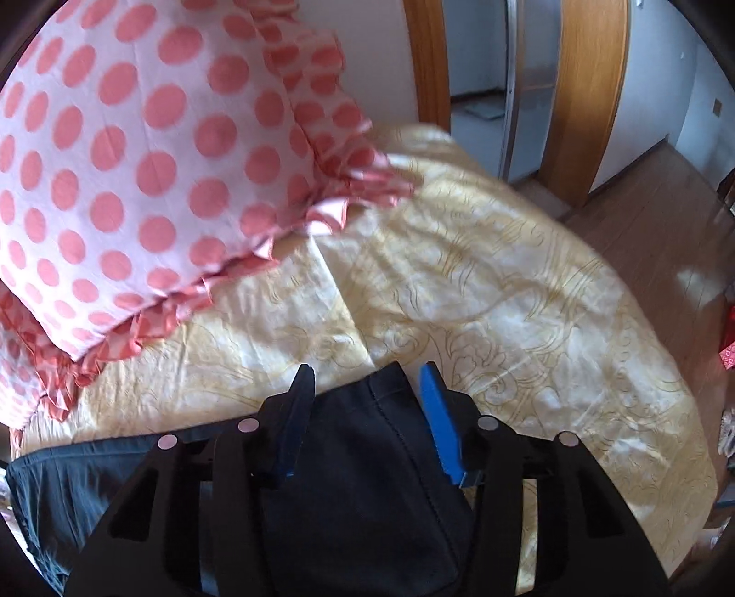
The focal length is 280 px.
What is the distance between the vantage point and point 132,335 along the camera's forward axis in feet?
0.67

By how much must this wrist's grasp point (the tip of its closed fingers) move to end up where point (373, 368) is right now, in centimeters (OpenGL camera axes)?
(0.2, -0.3, -2.8)

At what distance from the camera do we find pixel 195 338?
0.620 ft

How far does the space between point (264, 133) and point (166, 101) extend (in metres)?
0.08

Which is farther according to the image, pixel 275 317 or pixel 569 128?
pixel 569 128

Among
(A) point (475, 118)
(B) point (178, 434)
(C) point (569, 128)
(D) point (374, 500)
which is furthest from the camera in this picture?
(A) point (475, 118)

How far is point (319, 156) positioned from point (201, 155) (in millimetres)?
118

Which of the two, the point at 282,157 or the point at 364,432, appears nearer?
the point at 364,432

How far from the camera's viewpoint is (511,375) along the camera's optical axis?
0.14 metres

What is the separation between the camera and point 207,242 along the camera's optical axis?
0.18m

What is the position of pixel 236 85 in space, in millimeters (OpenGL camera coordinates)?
(-83, 135, -128)

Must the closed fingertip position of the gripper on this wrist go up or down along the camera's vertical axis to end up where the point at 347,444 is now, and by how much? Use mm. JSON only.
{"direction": "down", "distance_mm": 40}

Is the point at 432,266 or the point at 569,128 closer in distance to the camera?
the point at 432,266

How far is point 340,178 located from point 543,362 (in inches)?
8.66

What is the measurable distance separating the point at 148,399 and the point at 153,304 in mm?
85

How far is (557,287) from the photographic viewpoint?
6.19 inches

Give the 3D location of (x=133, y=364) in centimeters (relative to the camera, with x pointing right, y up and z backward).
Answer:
(-21.6, -6.2, -19.0)

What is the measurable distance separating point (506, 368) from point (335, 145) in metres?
0.23

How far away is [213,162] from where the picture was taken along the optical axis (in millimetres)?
150

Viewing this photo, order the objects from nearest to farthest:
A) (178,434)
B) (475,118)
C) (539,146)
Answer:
1. (178,434)
2. (539,146)
3. (475,118)

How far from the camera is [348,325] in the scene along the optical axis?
0.566 ft

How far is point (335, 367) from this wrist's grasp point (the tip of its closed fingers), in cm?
3.8

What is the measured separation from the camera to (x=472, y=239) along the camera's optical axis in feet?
0.62

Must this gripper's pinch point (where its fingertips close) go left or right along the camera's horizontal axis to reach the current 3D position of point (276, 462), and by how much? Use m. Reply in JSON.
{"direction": "left", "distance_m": 0.025}

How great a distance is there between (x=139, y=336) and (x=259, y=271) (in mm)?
140

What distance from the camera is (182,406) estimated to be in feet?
0.54

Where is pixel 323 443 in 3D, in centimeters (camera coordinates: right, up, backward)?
(-2.3, -7.8, -13.6)
